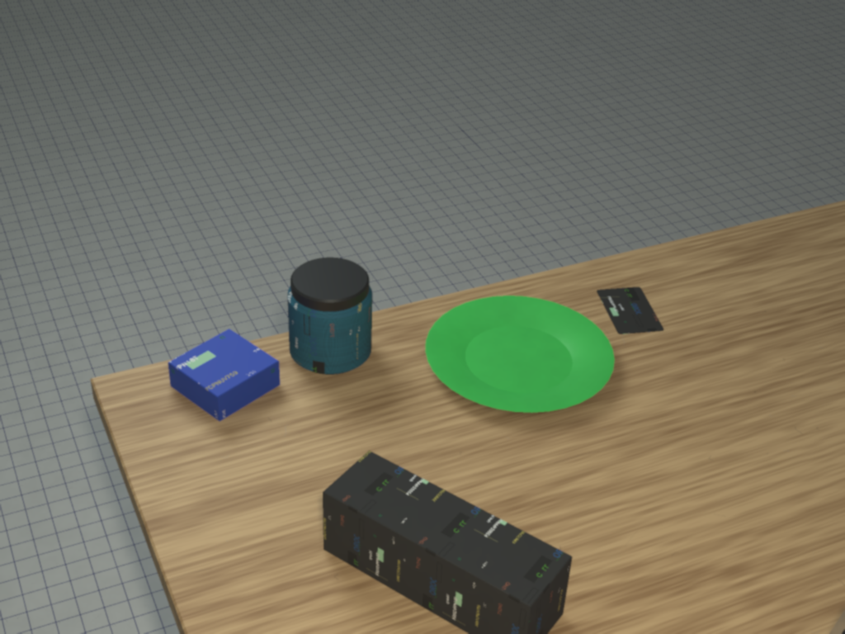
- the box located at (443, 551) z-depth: 1.0m.
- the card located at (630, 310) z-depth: 1.4m.
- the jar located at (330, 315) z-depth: 1.2m.
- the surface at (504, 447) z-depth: 1.2m.
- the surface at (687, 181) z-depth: 3.4m.
